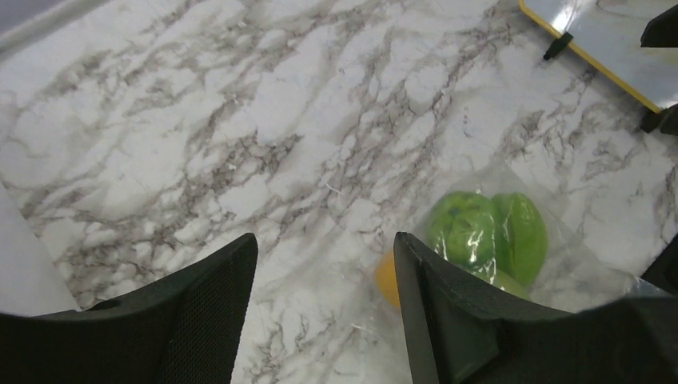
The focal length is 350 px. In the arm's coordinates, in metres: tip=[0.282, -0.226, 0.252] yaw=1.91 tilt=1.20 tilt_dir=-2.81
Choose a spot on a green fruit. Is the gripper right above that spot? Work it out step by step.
Green fruit: at (524, 227)
Spot straight below the gripper: (328, 284)
Error right in the picture ≈ 0.189 m
Error up in the picture ≈ 0.049 m
Picture right, in the arm's axes = (cos(yaw), sin(yaw)) = (cos(1.91), sin(1.91)) = (-0.333, 0.943)
Picture up, in the arm's axes = (-sin(yaw), cos(yaw)) = (-0.943, -0.333)
Move = error right × picture right + error up × picture up = 0.189 × (-0.333, 0.943) + 0.049 × (-0.943, -0.333) = (-0.109, 0.162) m
New position = tip + move = (0.282, -0.226) + (-0.109, 0.162) = (0.173, -0.064) m
Length of the move = √((-0.109)² + 0.162²) = 0.195 m
Lined up (within 0.02 m)? 0.195 ≥ 0.02, so no
